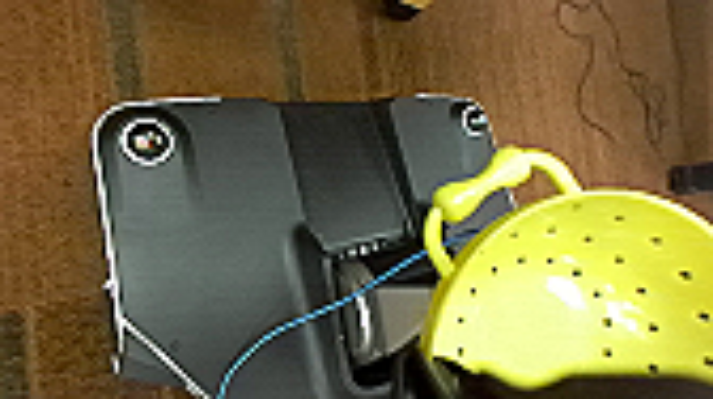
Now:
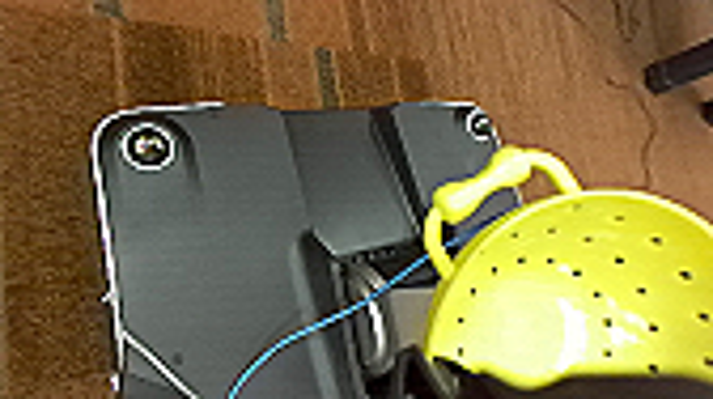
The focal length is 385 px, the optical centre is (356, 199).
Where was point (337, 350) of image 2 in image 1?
[326, 340]
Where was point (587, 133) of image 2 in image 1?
[586, 127]
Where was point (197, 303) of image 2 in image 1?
[193, 293]
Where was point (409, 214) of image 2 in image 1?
[400, 206]
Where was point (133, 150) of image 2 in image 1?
[133, 145]
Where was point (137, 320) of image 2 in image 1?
[137, 309]
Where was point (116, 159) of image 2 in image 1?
[116, 153]
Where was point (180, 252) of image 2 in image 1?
[177, 244]
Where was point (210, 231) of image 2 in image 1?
[206, 224]
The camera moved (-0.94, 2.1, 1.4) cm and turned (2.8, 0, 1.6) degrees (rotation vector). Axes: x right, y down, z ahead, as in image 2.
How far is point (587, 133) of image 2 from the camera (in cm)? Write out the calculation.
Same point in image 1: (586, 127)
Lens distortion: small
With the camera's turn undone = (586, 127) rotated by (-2.8, 0, -1.6) degrees = (582, 140)
Disparity in y = 140 - 133 = 7 px, too small to triangulate
Depth by eye: about 125.2 cm
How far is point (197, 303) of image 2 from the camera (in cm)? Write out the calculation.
Same point in image 1: (193, 293)
Lens distortion: small
With the camera's turn undone = (193, 293) rotated by (-2.8, 0, -1.6) degrees = (194, 318)
Disparity in y = 318 - 303 = 15 px
Pixels from centre = 318 - 199 = 119 px
Depth = (focal length * move down - pixels from centre * move ahead) / disparity = (385 * 2.1 - 119 * 1.4) / 15 = (808.5 - 166.6) / 15 = 641.9 / 15 = 42.8 cm
